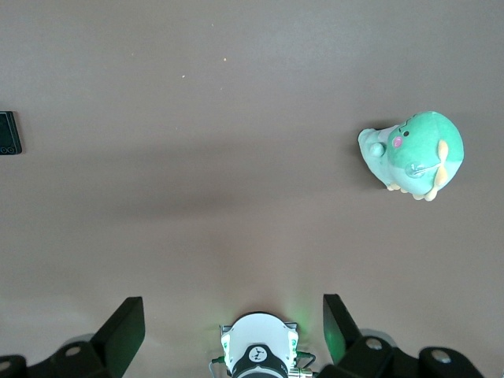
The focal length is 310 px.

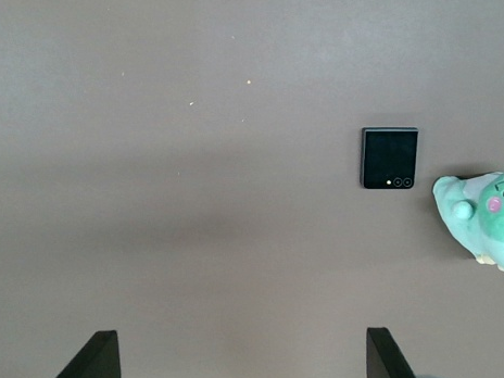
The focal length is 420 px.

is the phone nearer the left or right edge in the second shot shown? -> right
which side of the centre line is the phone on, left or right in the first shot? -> left
